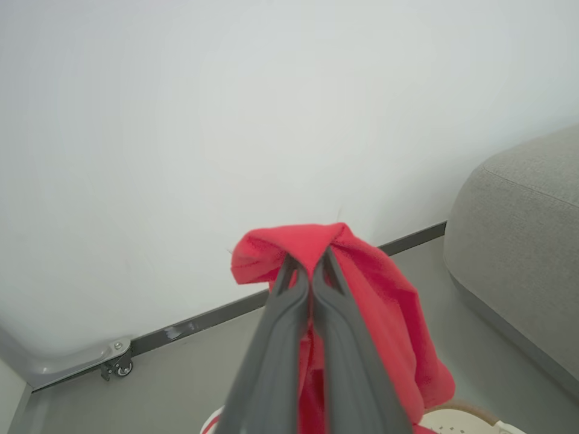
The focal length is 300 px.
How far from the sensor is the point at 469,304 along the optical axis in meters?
0.585

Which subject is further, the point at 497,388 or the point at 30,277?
the point at 30,277

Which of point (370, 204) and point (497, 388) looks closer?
point (497, 388)

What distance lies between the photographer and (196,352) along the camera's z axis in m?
0.706

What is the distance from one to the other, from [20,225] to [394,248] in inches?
33.79

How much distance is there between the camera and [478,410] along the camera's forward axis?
318 millimetres

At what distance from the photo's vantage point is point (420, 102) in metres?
0.664

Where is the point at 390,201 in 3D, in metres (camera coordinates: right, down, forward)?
(0.271, -0.043, 0.771)

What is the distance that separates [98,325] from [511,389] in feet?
2.860

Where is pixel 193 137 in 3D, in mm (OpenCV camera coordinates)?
(-178, -148, 572)

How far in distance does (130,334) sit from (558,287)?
852mm

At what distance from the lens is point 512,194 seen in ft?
1.367

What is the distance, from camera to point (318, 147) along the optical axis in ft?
2.125

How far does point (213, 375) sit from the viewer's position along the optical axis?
0.645m

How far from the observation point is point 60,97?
0.496 metres

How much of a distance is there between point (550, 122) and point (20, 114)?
49.61 inches

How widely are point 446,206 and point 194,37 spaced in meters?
0.752

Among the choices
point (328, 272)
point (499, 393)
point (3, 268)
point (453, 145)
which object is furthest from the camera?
point (453, 145)

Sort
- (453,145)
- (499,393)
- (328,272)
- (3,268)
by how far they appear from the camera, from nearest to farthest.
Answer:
1. (328,272)
2. (499,393)
3. (3,268)
4. (453,145)

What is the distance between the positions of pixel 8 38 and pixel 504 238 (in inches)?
32.03

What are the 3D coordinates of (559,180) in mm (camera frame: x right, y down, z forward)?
(376, -52, 370)

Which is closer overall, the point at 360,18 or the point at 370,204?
the point at 360,18

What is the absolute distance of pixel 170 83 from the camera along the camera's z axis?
52.6 cm
